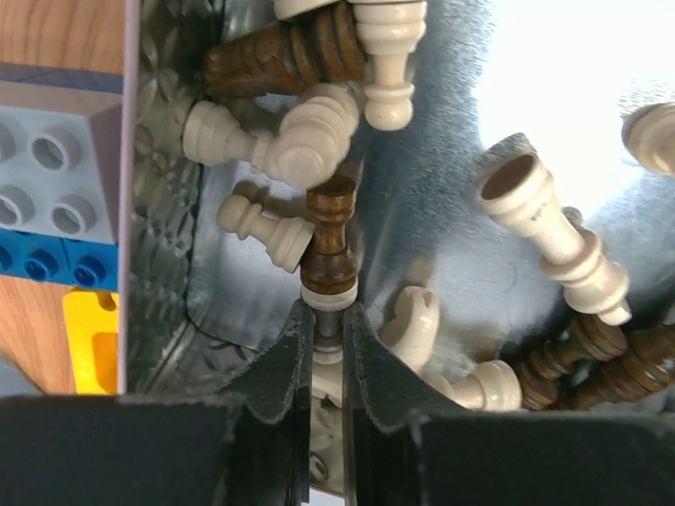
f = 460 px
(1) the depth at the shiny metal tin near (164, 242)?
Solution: 120 millimeters.
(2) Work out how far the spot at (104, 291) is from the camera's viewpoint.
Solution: Approximately 155 millimeters.
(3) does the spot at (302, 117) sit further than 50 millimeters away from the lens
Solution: yes
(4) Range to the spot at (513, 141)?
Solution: The spot at (513, 141) sits about 119 millimeters away.
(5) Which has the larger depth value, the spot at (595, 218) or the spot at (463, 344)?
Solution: The spot at (463, 344) is more distant.
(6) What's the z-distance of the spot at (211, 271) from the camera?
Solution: 155 millimeters or so.
